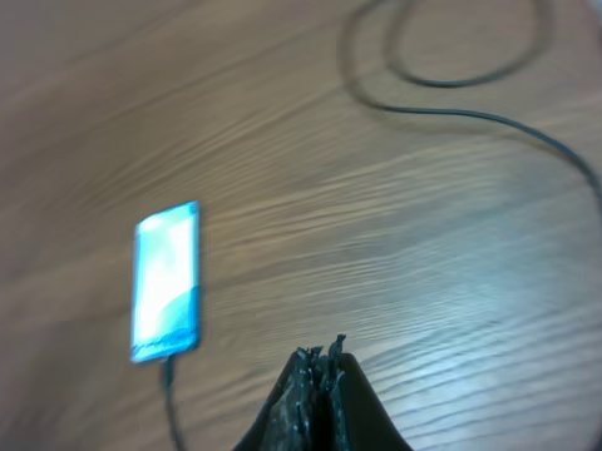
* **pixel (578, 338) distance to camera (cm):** 27
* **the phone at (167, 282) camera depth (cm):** 43
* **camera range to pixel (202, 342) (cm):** 39
